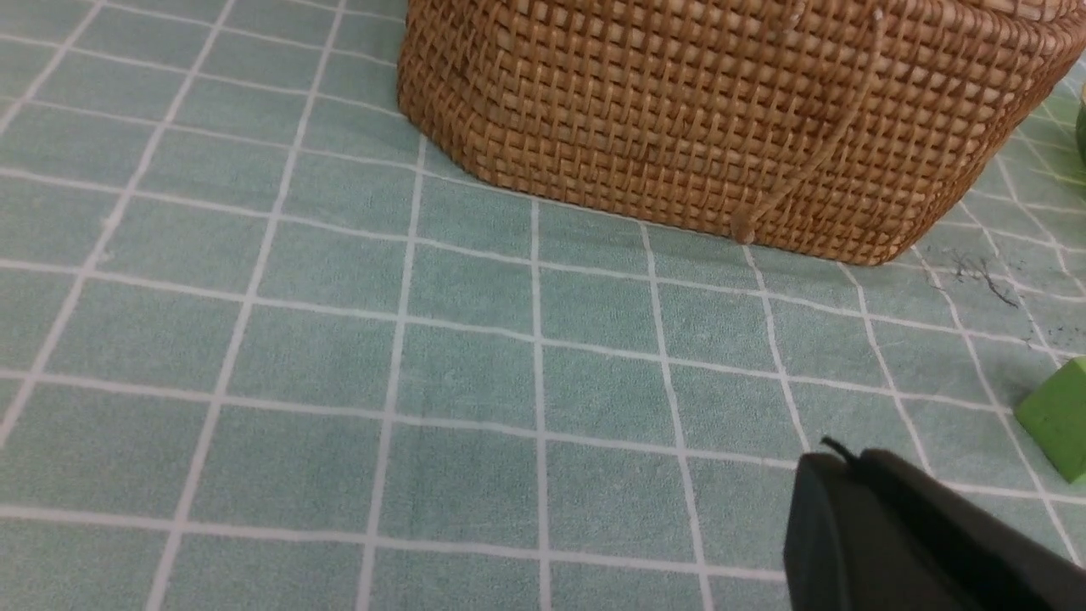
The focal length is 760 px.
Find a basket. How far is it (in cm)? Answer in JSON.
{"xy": [782, 124], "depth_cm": 30.9}
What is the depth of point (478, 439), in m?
0.248
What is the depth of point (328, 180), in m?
0.315
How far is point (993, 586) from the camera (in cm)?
8.4
